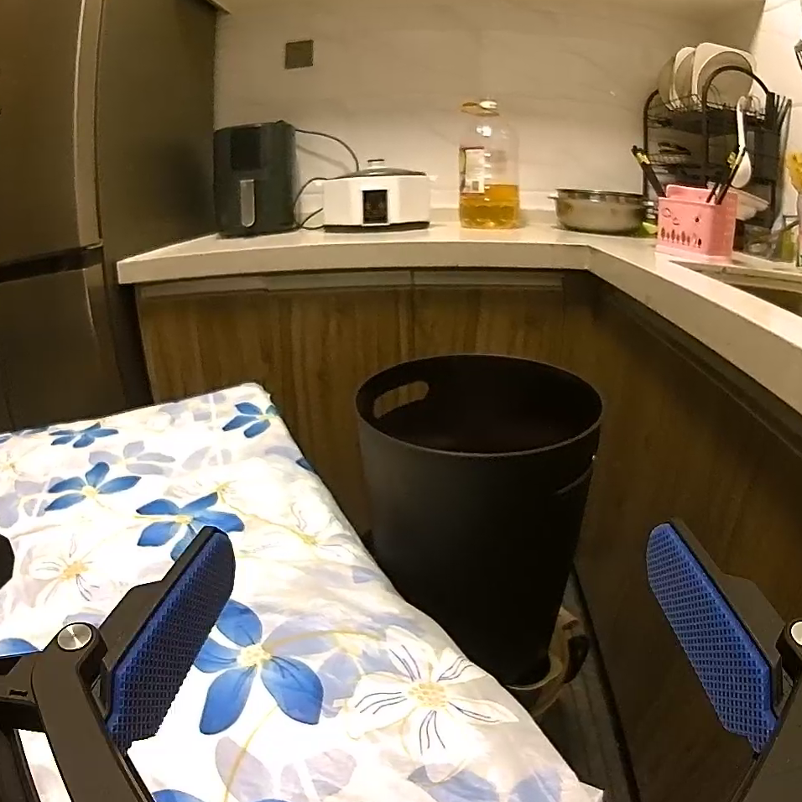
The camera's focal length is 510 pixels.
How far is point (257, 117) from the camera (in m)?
1.30
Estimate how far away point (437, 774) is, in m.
0.21
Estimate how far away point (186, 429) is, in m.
0.56
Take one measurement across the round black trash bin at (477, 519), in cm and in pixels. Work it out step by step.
Actual span ≈ 18.6 cm
Edge pixels: (369, 492), (578, 534)
Span in the image = sqrt((578 - 369)^2 + (534 - 492)^2) = 213 px
